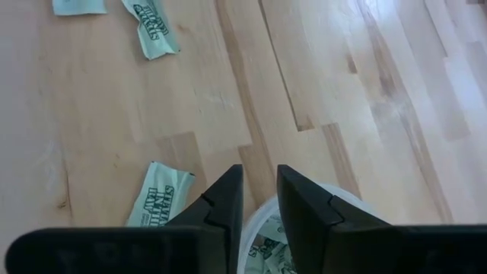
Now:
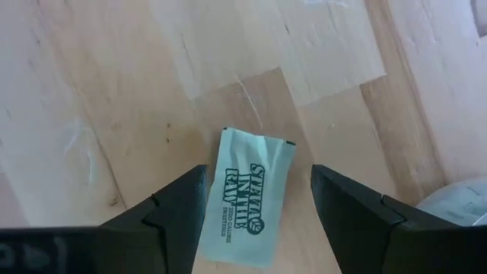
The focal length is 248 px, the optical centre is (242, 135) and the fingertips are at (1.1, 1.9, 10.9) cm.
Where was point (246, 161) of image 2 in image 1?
[163, 184]
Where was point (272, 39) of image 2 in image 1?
[191, 116]
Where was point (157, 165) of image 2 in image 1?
[103, 181]
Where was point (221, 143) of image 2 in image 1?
[148, 171]
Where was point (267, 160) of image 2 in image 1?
[176, 184]
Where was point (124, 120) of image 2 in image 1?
[87, 149]
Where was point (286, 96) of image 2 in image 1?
[195, 147]
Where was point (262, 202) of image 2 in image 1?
[170, 212]
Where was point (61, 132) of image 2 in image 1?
[37, 151]
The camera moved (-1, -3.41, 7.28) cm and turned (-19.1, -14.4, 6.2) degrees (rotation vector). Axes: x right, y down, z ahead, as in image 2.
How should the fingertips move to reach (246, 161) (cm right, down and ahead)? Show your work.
Match in image 1: (163, 184)
Lens distortion: small
Corrected for the turn = (163, 184) rotated by (19.1, 14.4, -6.2) degrees = (230, 104)
Parallax in y = 104 - 161 = -57 px
Pixels from centre = 104 - 135 = -31 px
Depth = (focal length * move down - pixels from centre * move ahead) / parallax = (248 * (-3.41) - (-31) * 7.28) / (-57) = (-845.68 - (-225.68)) / (-57) = -620 / (-57) = 10.9 cm
Right of the camera = (x - centre x) * depth / focal length = (246 - 242) * 10.9 / 248 = 0.2 cm
Down from the camera = (y - centre y) * depth / focal length = (161 - 135) * 10.9 / 248 = 1.1 cm
From the fingertips = (right, down, depth) - fingertips = (0.2, 1.1, 10.9) - (1.1, 1.9, 10.9) = (-0.9, -0.8, 0.0) cm
Between the fingers? yes
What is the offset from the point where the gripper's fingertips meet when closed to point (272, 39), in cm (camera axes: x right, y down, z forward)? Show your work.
Match in image 1: (191, 116)
Lens distortion: small
Corrected for the turn = (191, 116) rotated by (19.1, 14.4, -6.2) degrees = (246, 31)
Parallax in x = 246 - 272 = -26 px
Pixels from centre = 246 - 242 = 4 px
Depth = (focal length * move right - pixels from centre * move ahead) / parallax = (248 * (-1) - 4 * 7.28) / (-26) = (-248 - 29.12) / (-26) = -277.12 / (-26) = 10.7 cm
Right of the camera = (x - centre x) * depth / focal length = (272 - 242) * 10.7 / 248 = 1.3 cm
Down from the camera = (y - centre y) * depth / focal length = (39 - 135) * 10.7 / 248 = -4.1 cm
From the fingertips = (right, down, depth) - fingertips = (1.3, -4.1, 10.7) - (1.1, 1.9, 10.9) = (0.2, -6.0, -0.2) cm
Between the fingers? no
